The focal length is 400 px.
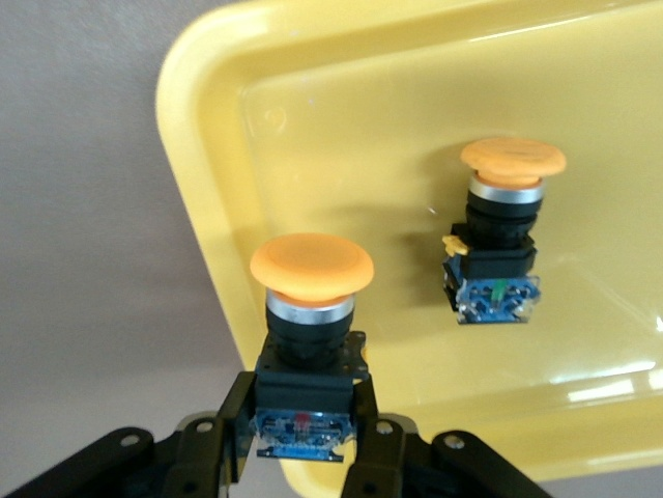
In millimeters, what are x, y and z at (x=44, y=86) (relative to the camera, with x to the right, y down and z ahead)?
(-120, -68, 164)

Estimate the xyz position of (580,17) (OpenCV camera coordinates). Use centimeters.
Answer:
(9.8, -9.3, 15.8)

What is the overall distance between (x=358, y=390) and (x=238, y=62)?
0.401ft

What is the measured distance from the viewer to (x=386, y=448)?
0.353 feet

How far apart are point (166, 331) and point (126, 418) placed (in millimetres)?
75

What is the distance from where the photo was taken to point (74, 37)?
0.16 meters

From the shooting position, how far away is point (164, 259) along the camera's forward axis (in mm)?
200

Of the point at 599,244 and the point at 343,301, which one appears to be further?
the point at 599,244

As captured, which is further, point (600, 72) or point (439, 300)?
point (439, 300)

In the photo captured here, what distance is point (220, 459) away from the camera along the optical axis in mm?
104

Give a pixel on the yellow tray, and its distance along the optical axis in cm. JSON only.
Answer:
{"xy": [393, 103], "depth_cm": 17.1}

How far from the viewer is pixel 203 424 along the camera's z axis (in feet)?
0.39

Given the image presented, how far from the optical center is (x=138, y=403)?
0.790 feet

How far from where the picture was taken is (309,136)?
0.576 feet

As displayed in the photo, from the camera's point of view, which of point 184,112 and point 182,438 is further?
point 184,112

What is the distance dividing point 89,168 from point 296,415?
0.14 metres

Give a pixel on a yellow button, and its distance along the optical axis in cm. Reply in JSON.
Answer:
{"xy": [310, 302], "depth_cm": 12.4}

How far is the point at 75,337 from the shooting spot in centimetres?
21.9

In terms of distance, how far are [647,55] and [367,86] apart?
11.7 centimetres
